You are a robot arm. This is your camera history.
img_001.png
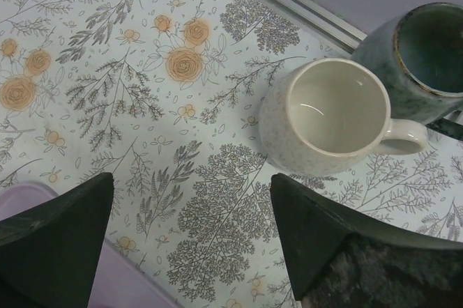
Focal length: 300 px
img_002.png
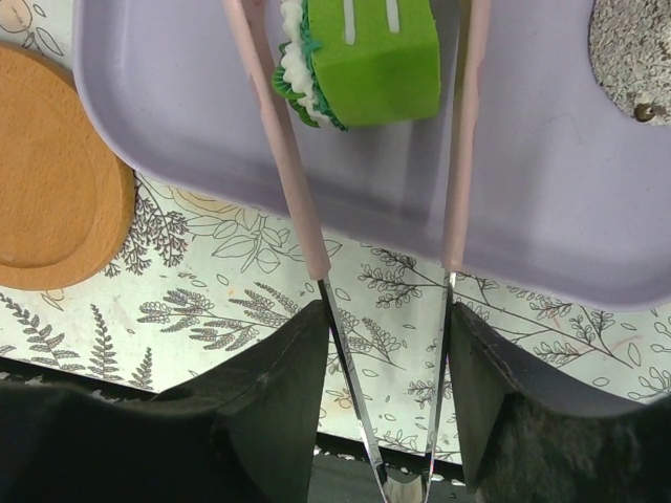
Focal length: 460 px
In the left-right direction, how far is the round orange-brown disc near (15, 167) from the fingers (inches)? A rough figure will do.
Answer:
left 5 in
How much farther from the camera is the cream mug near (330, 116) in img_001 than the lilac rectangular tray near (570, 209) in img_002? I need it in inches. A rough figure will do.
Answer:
5 in
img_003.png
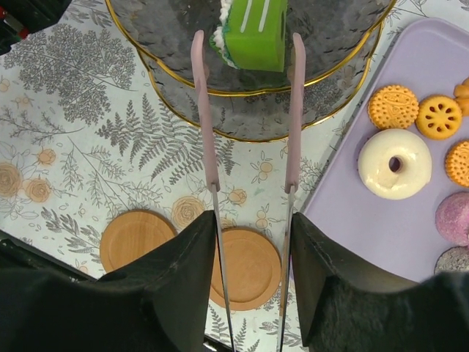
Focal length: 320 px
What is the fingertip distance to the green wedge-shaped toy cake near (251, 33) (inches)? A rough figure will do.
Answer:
about 4 in
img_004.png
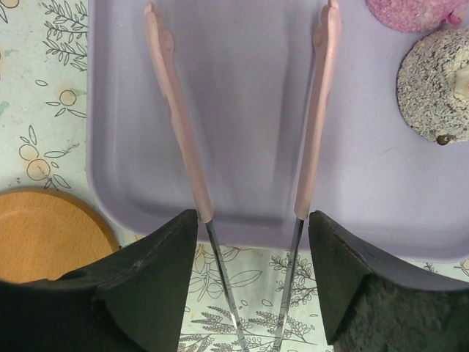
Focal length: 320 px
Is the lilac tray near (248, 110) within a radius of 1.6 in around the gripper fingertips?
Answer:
nope
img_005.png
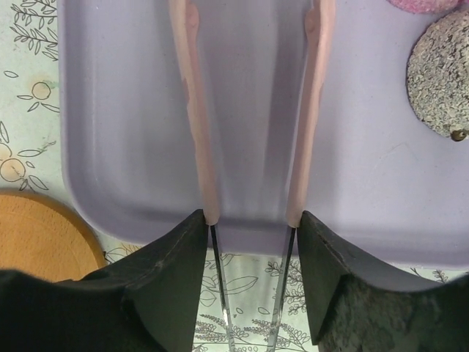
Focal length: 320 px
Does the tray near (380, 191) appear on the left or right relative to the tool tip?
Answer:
right
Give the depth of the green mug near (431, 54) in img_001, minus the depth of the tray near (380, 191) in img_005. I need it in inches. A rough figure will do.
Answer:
4 in
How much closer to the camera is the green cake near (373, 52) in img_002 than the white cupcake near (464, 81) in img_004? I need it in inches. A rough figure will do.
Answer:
1 in
